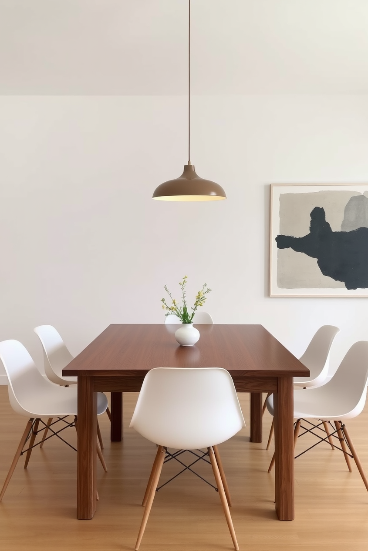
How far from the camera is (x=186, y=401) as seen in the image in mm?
2330

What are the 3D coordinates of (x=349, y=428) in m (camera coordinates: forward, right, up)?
(4.09, 1.27, -1.18)

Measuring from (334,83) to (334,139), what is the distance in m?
0.59

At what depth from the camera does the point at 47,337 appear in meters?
3.71

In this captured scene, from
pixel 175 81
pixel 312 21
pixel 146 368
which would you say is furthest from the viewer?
pixel 175 81

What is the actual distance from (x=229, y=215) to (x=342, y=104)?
5.15ft

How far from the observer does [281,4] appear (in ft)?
11.0

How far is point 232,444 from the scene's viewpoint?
376 cm

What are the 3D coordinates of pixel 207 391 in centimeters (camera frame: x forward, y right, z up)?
(232, 10, -50)

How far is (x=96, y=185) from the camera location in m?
5.38

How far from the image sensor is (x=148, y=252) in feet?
17.7

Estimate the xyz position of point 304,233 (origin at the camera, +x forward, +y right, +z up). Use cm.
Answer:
(533, 120, 42)

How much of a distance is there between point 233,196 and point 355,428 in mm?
2491

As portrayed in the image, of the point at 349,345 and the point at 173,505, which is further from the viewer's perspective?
the point at 349,345

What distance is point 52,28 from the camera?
3.70m

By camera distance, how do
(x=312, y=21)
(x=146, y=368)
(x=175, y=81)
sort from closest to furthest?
(x=146, y=368) → (x=312, y=21) → (x=175, y=81)

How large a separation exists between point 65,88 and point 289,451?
12.9 feet

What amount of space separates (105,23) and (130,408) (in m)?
3.05

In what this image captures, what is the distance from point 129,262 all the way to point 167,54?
204cm

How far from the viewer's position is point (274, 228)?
535 centimetres

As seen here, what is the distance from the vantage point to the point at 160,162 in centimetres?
537

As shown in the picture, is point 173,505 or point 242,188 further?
point 242,188

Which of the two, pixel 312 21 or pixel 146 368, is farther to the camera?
pixel 312 21
